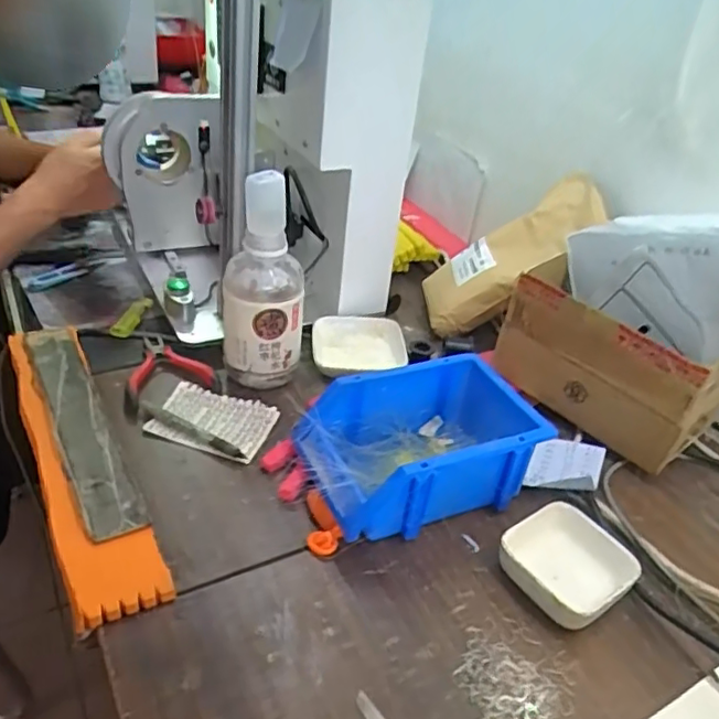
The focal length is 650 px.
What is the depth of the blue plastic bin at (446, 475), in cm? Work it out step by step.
Edge pixels: (322, 495), (549, 421)
Actual span ≈ 20.1 cm
Span in the image = √((549 - 322)² + (495 - 421)²) = 239 px
Distance from the camera = focal length × actual span / span in the image = 650 × 20.1 / 239 = 54.7 cm
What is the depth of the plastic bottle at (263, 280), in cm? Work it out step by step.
Edge pixels: (262, 170), (262, 389)
Actual span ≈ 20.5 cm
Span in the image = 389 - 170 = 219 px
Distance from the camera = focal length × actual span / span in the image = 650 × 20.5 / 219 = 60.8 cm
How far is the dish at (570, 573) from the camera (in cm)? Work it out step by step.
Edge pixels: (522, 519), (611, 607)
Actual span ≈ 9.3 cm
Span in the image = √((611 - 522)² + (607 - 519)²) = 125 px
Distance from the camera = focal length × actual span / span in the image = 650 × 9.3 / 125 = 48.4 cm
